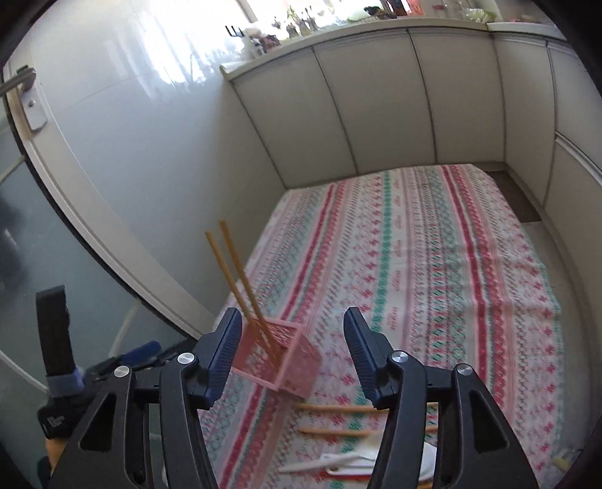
Figure out whether point (441,196) or point (382,71) is nearer the camera. point (441,196)
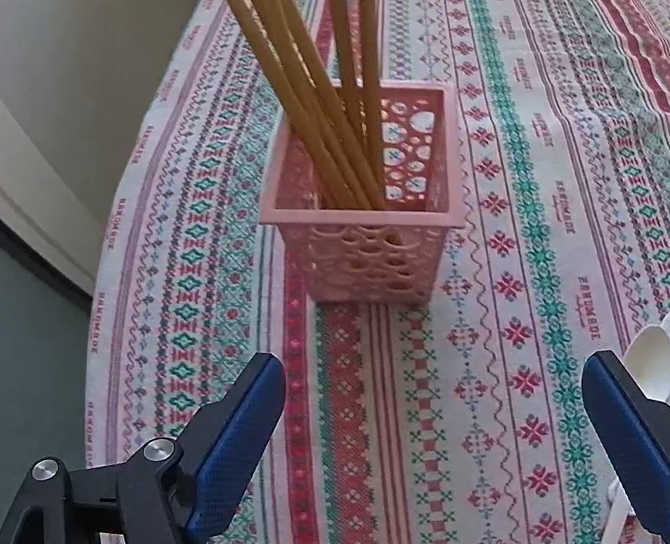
Figure out whether point (394,120) or point (542,254) is nearer the camera. point (394,120)
